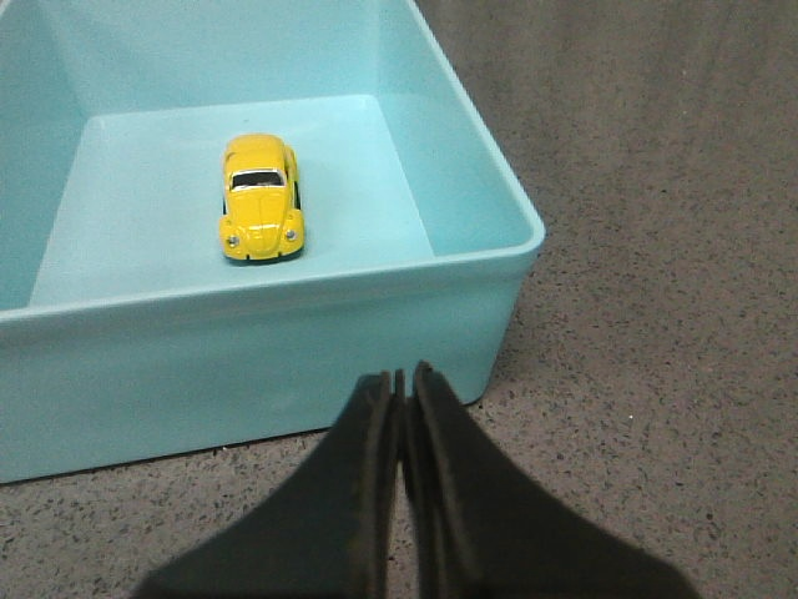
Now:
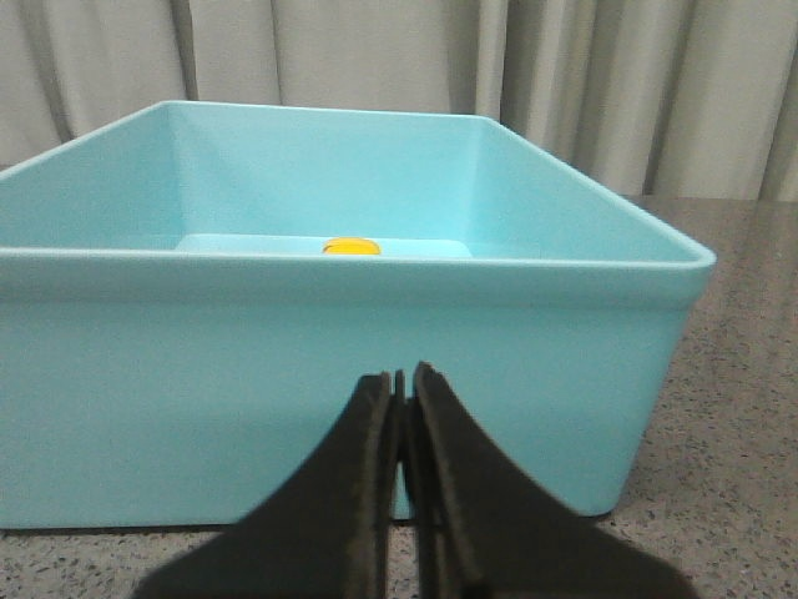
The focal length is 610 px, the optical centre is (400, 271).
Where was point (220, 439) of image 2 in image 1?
[151, 411]
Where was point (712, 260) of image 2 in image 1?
[539, 240]
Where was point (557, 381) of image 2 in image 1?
[421, 336]
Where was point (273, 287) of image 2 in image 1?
[163, 319]
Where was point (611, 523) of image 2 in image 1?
[479, 406]
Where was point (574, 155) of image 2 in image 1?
out of view
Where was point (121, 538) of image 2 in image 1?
[93, 476]
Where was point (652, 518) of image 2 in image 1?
[512, 397]
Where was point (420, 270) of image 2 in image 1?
[288, 290]
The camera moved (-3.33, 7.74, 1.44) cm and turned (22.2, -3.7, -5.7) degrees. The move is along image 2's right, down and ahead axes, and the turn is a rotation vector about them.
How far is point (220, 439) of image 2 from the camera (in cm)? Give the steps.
In image 1: (151, 411)
Lens distortion: small
Without the rotation = (151, 411) rotated by (-22.2, 3.7, 5.7) degrees = (129, 661)
Parallax in y = 661 - 439 = 222 px
Pixels from centre = 661 - 271 = 390 px
Depth = (focal length · move down - pixels from centre · move ahead) / parallax = (610 · 7.74 - 390 · 1.44) / 222 = (4721.4 - 561.6) / 222 = 4159.8 / 222 = 18.7 cm
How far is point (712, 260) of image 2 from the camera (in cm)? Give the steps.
In image 1: (539, 240)
Lens distortion: small
Without the rotation = (539, 240) rotated by (-22.2, 3.7, 5.7) degrees = (582, 504)
Parallax in y = 504 - 260 = 244 px
Pixels from centre = 504 - 271 = 233 px
Depth = (focal length · move down - pixels from centre · move ahead) / parallax = (610 · 7.74 - 233 · 1.44) / 244 = (4721.4 - 335.52) / 244 = 4385.88 / 244 = 18.0 cm
